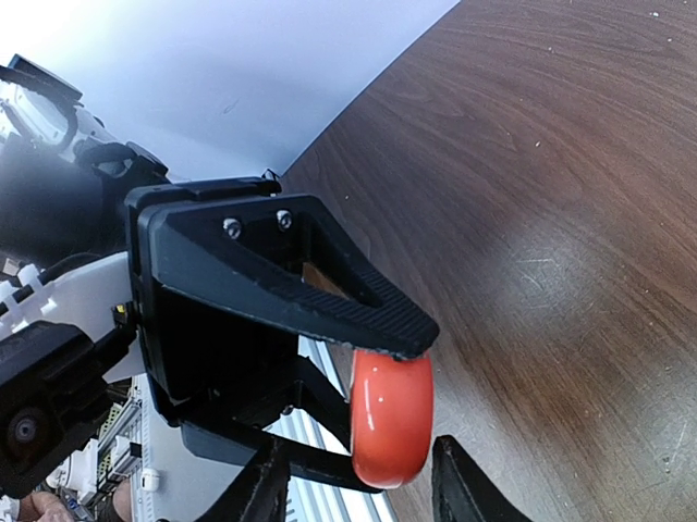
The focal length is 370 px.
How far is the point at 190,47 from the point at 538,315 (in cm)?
60.9

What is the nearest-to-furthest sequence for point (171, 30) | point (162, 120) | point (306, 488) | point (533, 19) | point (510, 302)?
1. point (510, 302)
2. point (306, 488)
3. point (533, 19)
4. point (171, 30)
5. point (162, 120)

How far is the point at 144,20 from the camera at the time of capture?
437 mm

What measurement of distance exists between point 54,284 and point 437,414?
25.7 cm

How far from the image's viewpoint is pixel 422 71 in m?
0.491

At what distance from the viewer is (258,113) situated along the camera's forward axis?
60.3 centimetres

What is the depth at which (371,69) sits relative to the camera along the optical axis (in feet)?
2.007

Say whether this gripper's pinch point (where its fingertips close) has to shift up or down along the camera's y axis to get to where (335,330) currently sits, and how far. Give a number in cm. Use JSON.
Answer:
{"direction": "up", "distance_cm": 3.8}

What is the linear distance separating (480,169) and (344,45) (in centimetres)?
39.5

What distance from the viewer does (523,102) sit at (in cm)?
33.5

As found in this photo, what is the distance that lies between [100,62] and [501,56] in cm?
60.9

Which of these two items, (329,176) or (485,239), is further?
(329,176)

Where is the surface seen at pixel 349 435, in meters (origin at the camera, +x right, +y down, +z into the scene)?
(-0.002, 0.066, 0.128)

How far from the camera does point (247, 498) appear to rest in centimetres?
6.2

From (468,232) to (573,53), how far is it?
0.244 meters

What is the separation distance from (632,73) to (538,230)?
0.644 feet

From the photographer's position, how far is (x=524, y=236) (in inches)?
10.90

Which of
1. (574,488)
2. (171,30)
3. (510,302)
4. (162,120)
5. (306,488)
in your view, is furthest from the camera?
(162,120)

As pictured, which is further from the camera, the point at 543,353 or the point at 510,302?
the point at 510,302

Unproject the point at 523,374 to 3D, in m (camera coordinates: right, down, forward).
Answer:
(0.118, 0.080, 0.229)

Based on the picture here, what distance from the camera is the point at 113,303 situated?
113mm

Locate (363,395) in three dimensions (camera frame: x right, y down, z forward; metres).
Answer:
(0.002, 0.032, 0.084)

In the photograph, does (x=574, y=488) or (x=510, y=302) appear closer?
(x=574, y=488)

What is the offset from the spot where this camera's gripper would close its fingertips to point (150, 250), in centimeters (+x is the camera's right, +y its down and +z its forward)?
(-6.0, -5.7, 0.4)

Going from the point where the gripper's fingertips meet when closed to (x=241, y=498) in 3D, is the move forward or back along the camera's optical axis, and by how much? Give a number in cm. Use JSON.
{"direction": "back", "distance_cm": 3.1}

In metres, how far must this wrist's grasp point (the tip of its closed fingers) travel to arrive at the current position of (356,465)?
0.007

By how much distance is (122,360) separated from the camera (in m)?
0.116
